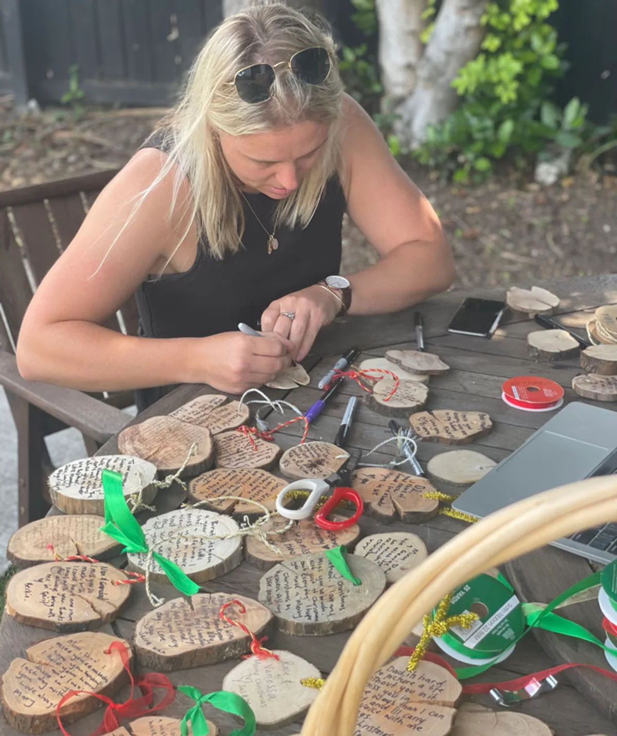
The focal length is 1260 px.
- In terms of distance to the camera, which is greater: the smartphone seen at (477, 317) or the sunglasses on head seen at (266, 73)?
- the smartphone
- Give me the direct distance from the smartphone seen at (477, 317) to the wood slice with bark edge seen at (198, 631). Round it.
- 0.7 m
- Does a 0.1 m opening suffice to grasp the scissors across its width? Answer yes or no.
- yes
